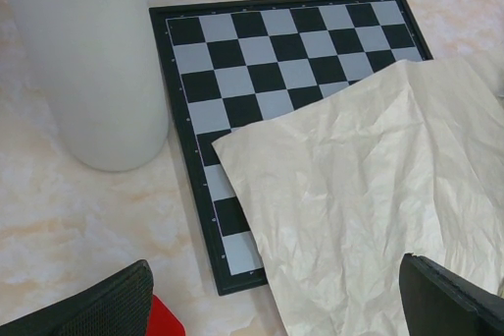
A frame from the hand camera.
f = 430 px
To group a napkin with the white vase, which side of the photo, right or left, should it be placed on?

Left.

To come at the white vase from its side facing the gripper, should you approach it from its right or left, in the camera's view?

Right.

